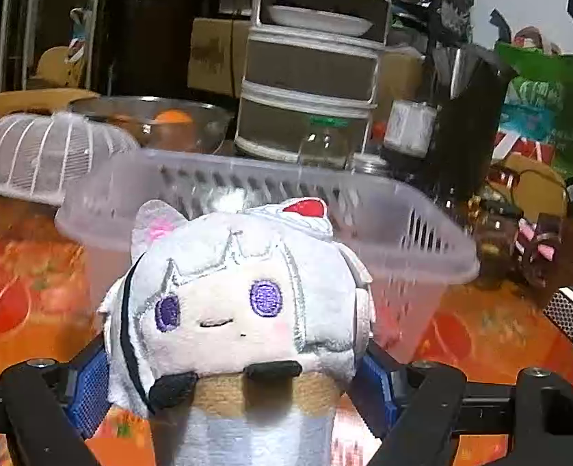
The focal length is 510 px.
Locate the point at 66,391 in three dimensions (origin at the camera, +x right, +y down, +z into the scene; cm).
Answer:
(-4.6, 3.4, 9.7)

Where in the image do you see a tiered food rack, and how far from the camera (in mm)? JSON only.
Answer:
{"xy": [321, 11], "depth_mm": 748}

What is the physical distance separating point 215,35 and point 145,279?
58.16 inches

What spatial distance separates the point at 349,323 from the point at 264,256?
0.025 metres

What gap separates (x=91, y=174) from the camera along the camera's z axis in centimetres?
36.7

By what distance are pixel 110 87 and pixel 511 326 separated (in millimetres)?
1250

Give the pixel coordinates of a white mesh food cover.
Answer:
(46,155)

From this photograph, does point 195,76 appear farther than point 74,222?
Yes

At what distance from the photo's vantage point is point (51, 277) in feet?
1.524

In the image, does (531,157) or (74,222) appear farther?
(531,157)

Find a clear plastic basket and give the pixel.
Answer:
[430, 251]

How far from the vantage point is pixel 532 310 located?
22.65 inches

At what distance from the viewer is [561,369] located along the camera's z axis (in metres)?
0.458

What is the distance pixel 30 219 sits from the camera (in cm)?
57.9

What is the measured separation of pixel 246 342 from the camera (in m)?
0.110

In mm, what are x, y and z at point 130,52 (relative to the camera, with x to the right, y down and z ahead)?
(-445, -525, 1365)

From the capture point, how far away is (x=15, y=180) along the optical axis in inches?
19.56

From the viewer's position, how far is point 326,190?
0.483m

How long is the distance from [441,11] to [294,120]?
2.116 ft

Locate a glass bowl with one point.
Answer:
(156, 121)

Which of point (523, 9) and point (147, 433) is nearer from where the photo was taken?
point (147, 433)

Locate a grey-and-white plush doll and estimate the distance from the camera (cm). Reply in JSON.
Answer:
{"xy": [232, 306], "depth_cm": 11.2}
